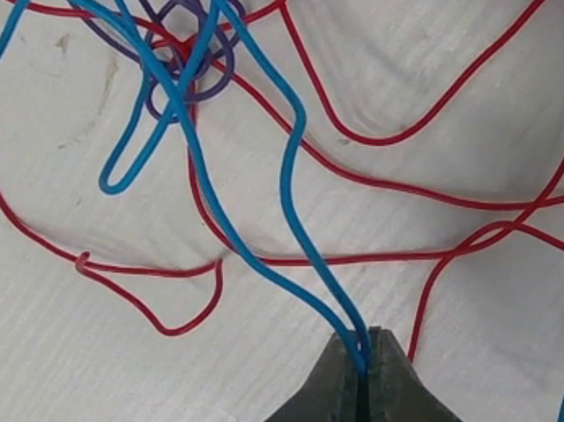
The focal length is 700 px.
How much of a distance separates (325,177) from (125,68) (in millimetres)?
65

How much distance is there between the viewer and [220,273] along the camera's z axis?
0.694 feet

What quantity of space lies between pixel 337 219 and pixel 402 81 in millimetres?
42

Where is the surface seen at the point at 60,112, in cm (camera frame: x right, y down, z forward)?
(-6.4, -2.9, 21.9)

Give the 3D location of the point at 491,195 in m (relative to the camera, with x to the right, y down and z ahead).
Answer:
(0.056, -0.004, 0.182)

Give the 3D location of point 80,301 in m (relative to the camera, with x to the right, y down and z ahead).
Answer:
(-0.063, 0.029, 0.232)

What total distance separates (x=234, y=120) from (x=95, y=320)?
8.2 centimetres

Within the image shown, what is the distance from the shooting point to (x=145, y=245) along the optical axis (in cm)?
22.0

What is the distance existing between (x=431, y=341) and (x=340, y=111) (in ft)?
0.229

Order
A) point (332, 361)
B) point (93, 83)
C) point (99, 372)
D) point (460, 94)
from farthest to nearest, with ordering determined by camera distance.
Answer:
point (99, 372), point (93, 83), point (460, 94), point (332, 361)

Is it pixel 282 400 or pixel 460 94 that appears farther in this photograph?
pixel 282 400

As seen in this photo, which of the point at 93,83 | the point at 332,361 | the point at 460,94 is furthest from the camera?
the point at 93,83

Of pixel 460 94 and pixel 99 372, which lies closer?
pixel 460 94

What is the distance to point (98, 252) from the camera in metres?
0.226

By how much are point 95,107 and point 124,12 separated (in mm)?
36

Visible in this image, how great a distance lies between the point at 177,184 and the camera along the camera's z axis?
211 millimetres

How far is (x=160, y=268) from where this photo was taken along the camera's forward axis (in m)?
0.220

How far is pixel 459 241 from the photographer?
18.7 centimetres

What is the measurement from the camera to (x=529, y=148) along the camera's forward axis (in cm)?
17.6

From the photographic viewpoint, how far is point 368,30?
0.602ft

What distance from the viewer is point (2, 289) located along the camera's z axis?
0.791 feet

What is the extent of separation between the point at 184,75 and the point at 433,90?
0.220ft

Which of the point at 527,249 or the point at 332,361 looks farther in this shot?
the point at 527,249
